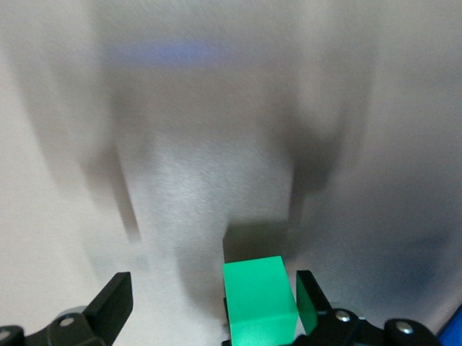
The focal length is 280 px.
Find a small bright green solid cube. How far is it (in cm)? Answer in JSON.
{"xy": [260, 302], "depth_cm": 14.0}
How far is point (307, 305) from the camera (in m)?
0.124
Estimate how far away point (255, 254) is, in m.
0.182
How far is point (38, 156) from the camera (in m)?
0.135
